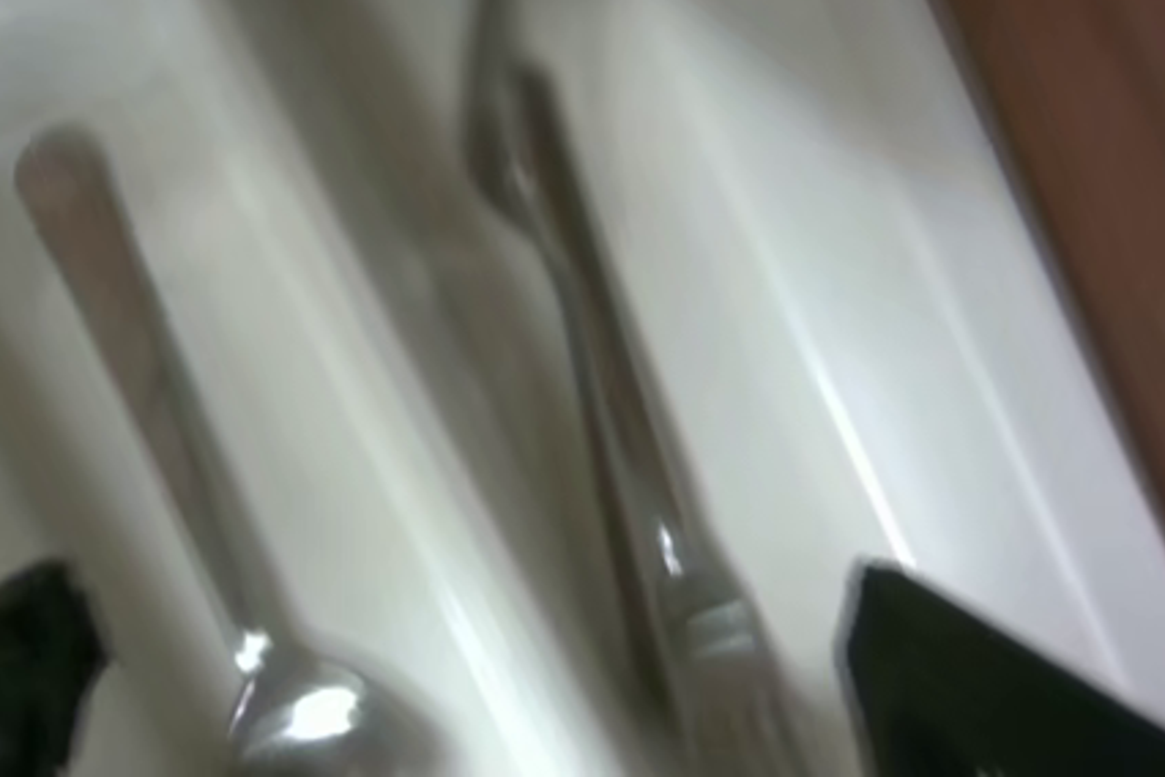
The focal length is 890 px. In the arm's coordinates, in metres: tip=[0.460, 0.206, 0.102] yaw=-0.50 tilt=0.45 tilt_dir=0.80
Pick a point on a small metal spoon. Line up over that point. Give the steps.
Small metal spoon: pixel (318, 723)
Going straight down, the gripper lands at: (399, 435)
Error right in the image ≈ -0.018 m
Error up in the image ≈ -0.068 m
Image right, in the arm's axes = (cos(yaw), sin(yaw)) = (cos(-0.50), sin(-0.50)) = (0.878, -0.479)
Image up, in the arm's axes = (-sin(yaw), cos(yaw)) = (0.479, 0.878)
Move = error right · image right + error up · image up = -0.018 · (0.878, -0.479) + (-0.068) · (0.479, 0.878) = (-0.048, -0.051) m
Goal = tip + move = (0.460, 0.206) + (-0.048, -0.051) = (0.412, 0.155) m
Length of the move = √((-0.048)² + (-0.051)²) = 0.070 m
Already lined up (within 0.02 m)? 0.070 ≥ 0.02, so no
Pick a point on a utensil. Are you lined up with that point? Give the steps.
Utensil: pixel (695, 630)
Going straight down, the gripper lands at: (399, 435)
Error right in the image ≈ 0.072 m
Error up in the image ≈ -0.048 m
Image right, in the arm's axes = (cos(yaw), sin(yaw)) = (cos(-0.50), sin(-0.50)) = (0.878, -0.479)
Image up, in the arm's axes = (-sin(yaw), cos(yaw)) = (0.479, 0.878)
Move = error right · image right + error up · image up = 0.072 · (0.878, -0.479) + (-0.048) · (0.479, 0.878) = (0.040, -0.077) m
Goal = tip + move = (0.460, 0.206) + (0.040, -0.077) = (0.500, 0.129) m
Length of the move = √(0.040² + (-0.077)²) = 0.087 m
Lined up (within 0.02 m)? 0.087 ≥ 0.02, so no
